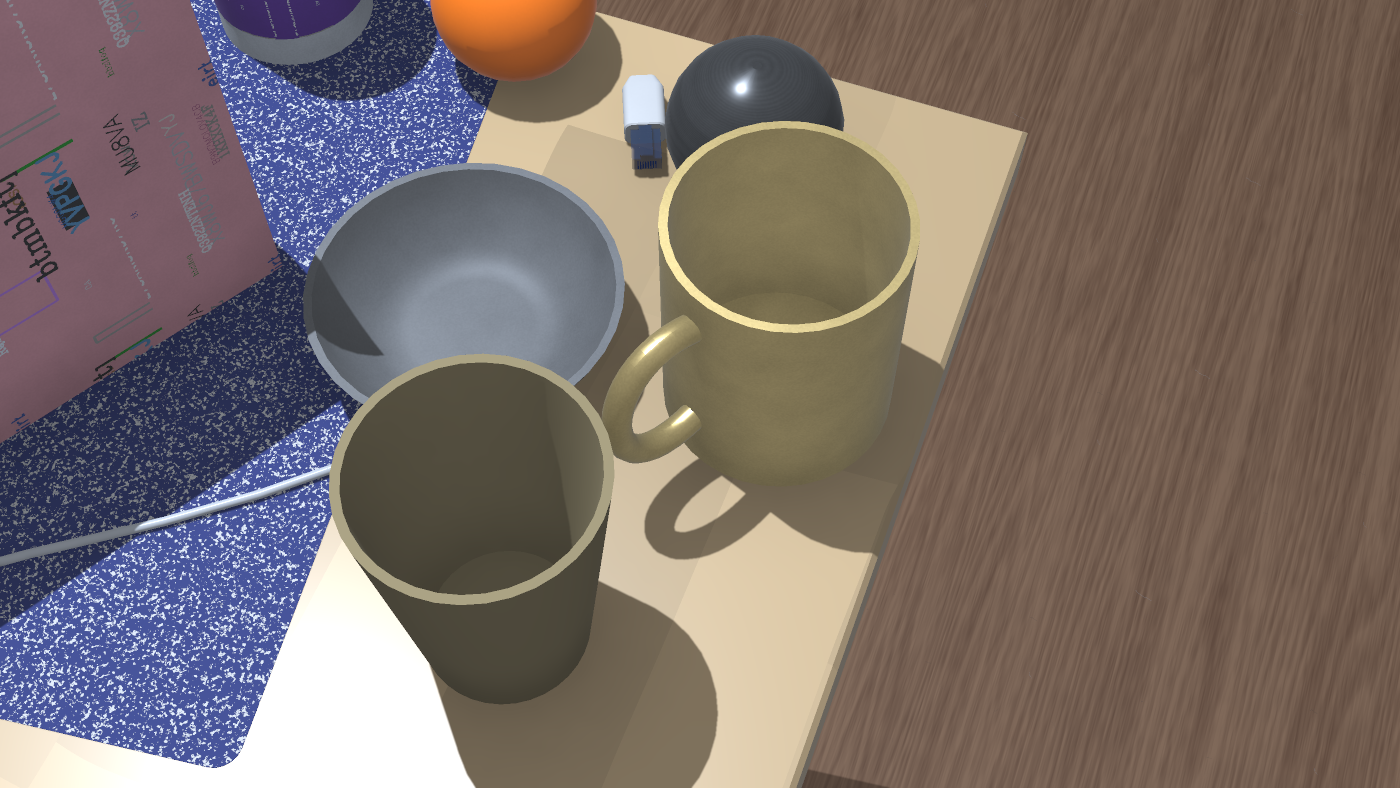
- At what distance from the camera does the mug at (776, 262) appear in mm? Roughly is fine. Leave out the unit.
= 639
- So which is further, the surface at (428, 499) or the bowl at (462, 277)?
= bowl at (462, 277)
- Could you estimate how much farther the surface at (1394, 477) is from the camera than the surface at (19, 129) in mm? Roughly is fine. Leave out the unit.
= 1163
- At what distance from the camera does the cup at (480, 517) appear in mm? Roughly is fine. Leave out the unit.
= 583
